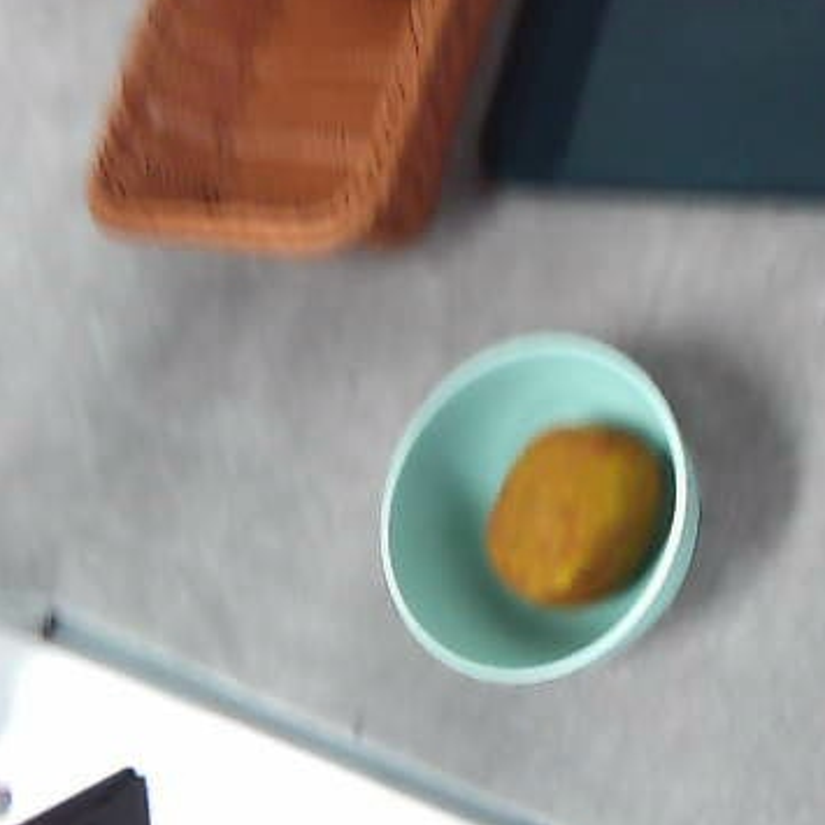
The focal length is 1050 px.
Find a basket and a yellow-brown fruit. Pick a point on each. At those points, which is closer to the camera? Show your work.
Basket: at (273, 119), depth ≈ 52.7 cm
Yellow-brown fruit: at (577, 514), depth ≈ 35.9 cm
Compare the depths: 35.9 < 52.7
Answer: yellow-brown fruit
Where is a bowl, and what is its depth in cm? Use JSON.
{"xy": [435, 586], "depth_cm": 38.4}
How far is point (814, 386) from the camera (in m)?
0.371
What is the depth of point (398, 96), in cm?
41.4
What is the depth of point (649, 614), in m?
0.338
